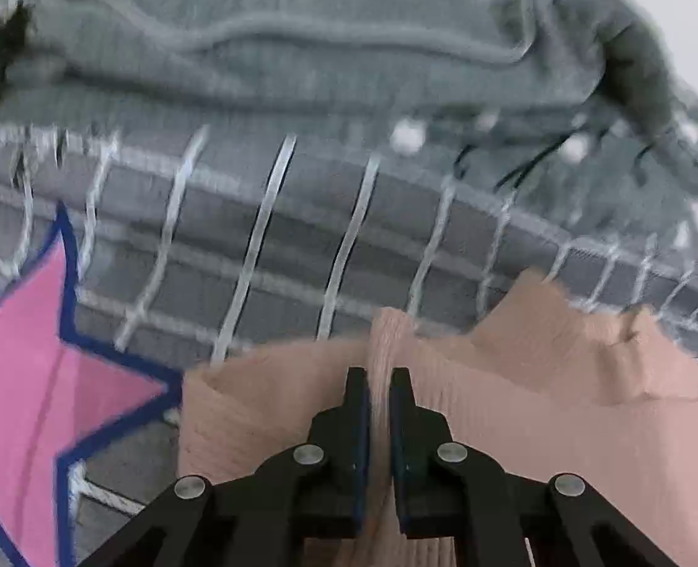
The range from the camera to the rumpled grey-green blanket near (318, 37) is 7.3 inches.
The picture puts the white grid near (270, 248) at a depth of 7.1 inches.
Pixel (160, 126) and pixel (556, 310) are 9.1 inches apart.
Of pixel (160, 126) and pixel (428, 106), the lower depth value goes to pixel (160, 126).
The scene depth at pixel (556, 310) is 7.3 inches.
The white grid near (270, 248) lies at a distance from the rumpled grey-green blanket near (318, 37) of about 4.9 inches.
